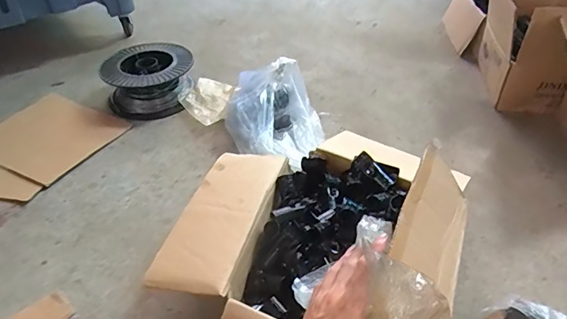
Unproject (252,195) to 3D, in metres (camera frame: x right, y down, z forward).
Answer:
(-0.052, 0.059, 0.718)

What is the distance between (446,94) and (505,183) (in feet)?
1.142

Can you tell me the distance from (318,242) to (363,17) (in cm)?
118.8

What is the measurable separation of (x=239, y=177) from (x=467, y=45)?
932mm

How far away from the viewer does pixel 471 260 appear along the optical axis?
2.533 ft

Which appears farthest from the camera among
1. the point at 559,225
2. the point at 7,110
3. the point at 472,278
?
the point at 7,110

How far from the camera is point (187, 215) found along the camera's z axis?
71.4cm

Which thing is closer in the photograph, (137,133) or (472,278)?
(472,278)

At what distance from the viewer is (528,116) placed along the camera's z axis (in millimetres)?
1107

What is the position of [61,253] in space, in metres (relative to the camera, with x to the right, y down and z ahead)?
(-0.419, 0.178, 0.813)

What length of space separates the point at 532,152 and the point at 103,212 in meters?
0.973

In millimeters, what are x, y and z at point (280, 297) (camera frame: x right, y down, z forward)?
(-5, 194, 606)

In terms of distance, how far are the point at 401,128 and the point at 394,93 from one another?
15.7 centimetres

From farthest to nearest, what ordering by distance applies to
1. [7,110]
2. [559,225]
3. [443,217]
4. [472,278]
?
[7,110], [559,225], [472,278], [443,217]

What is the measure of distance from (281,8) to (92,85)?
0.753 meters

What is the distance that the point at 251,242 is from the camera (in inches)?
26.14

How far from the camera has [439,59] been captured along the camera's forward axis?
1.315 m

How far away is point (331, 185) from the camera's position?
2.484 ft

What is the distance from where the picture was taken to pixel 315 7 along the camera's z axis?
1.664 meters

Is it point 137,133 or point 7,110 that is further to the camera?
point 7,110

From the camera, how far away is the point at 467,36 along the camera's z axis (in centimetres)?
131.7

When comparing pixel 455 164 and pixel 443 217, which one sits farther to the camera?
pixel 455 164

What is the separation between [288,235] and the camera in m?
0.661
